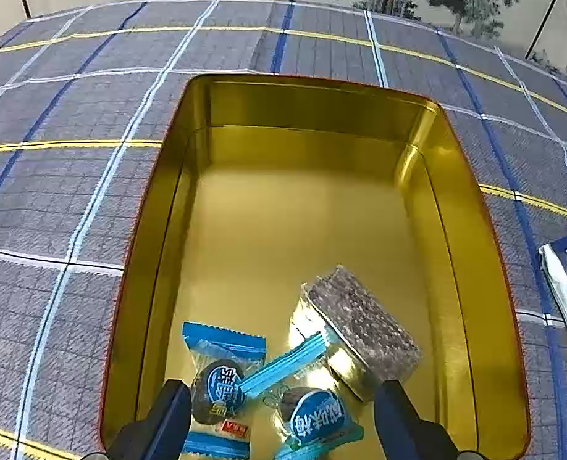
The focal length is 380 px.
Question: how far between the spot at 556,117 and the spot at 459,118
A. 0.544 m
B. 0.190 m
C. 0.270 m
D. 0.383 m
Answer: B.

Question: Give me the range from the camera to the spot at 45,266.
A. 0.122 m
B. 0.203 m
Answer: B.

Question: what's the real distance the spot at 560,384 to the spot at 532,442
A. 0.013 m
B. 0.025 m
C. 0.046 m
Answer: C.

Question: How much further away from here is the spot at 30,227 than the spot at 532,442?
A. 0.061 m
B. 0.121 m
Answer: A.

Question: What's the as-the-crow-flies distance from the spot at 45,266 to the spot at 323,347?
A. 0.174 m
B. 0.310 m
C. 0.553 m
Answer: A.

